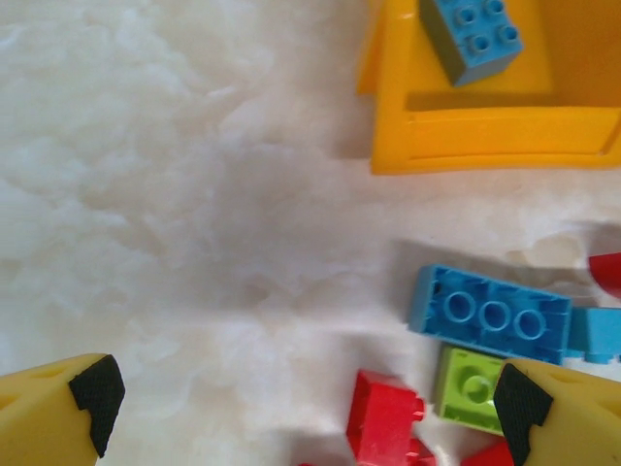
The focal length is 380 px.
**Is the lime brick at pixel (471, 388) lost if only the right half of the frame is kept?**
no

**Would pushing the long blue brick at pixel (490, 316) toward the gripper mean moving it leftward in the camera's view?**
yes

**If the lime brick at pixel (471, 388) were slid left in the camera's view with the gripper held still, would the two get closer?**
yes

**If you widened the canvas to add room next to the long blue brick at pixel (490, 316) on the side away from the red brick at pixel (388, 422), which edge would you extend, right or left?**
right

